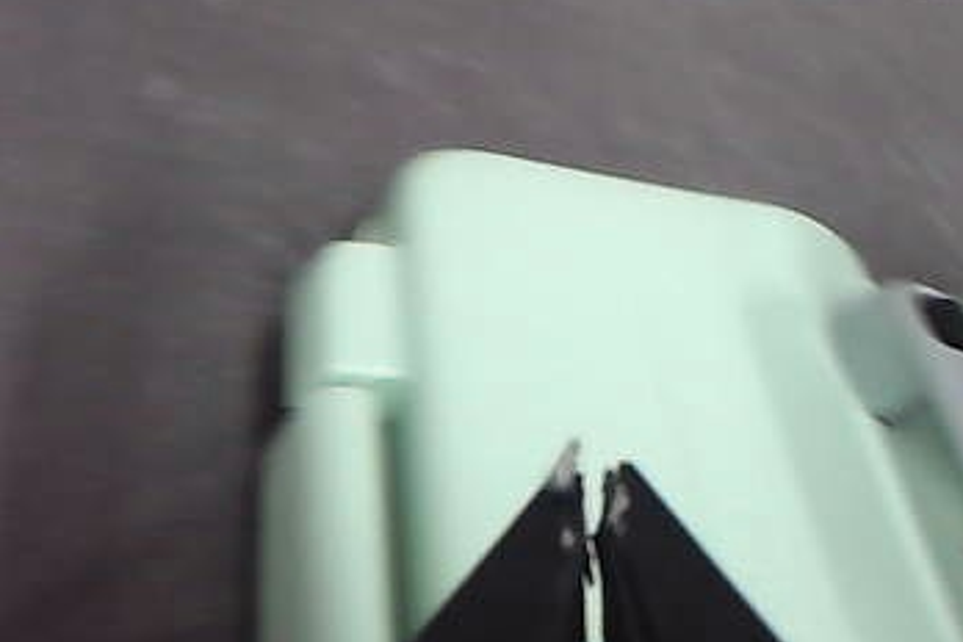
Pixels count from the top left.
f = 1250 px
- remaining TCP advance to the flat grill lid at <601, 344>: 20.5 centimetres
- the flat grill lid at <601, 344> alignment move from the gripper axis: right 0.1 centimetres and down 8.6 centimetres
